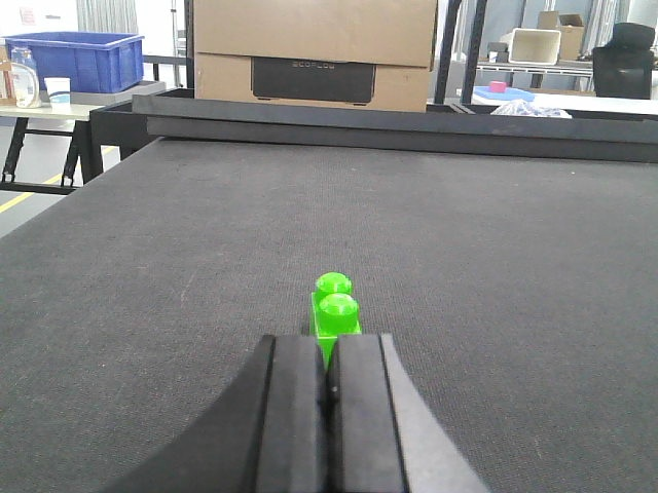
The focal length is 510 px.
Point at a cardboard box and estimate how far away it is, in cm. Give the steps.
Position in the image: (314, 52)
Opposite edges: (195, 55), (432, 55)
Size in the image = 432 - 195 = 237 px
Actual size ≈ 43.1 cm
Distance = focal length × actual size / size in the image = 510 × 43.1 / 237 = 92.7 cm
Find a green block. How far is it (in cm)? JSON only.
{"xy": [336, 306], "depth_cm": 35.1}
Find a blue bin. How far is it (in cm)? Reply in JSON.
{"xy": [77, 58], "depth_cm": 132.7}
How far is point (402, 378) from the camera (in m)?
0.096
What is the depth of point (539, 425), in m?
0.323
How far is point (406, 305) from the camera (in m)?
0.452
